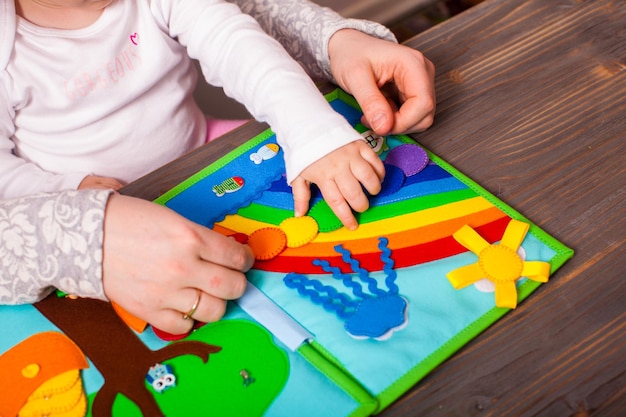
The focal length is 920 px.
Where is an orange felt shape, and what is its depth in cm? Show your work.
Location: (267, 243)
Edges: (252, 248), (286, 236)
Apparent size = √((286 - 252)² + (248 - 236)²) = 36 px
Real size ≈ 2.6 cm
Distance from the camera = focal length · real size / apparent size = 920 · 2.6 / 36 = 66.4 cm
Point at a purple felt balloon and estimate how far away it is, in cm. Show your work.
Location: (408, 158)
Edges: (387, 155), (427, 161)
Apparent size = √((427 - 387)² + (161 - 155)²) = 40 px
Real size ≈ 3.1 cm
Distance from the camera = focal length · real size / apparent size = 920 · 3.1 / 40 = 71.3 cm
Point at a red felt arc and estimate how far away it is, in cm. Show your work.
Location: (398, 254)
Edges: (256, 268), (500, 236)
Apparent size = √((500 - 256)² + (268 - 236)²) = 246 px
Real size ≈ 17.3 cm
Distance from the camera = focal length · real size / apparent size = 920 · 17.3 / 246 = 64.7 cm
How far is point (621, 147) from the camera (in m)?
0.687
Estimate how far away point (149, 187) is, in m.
0.727
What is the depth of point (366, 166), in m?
0.669
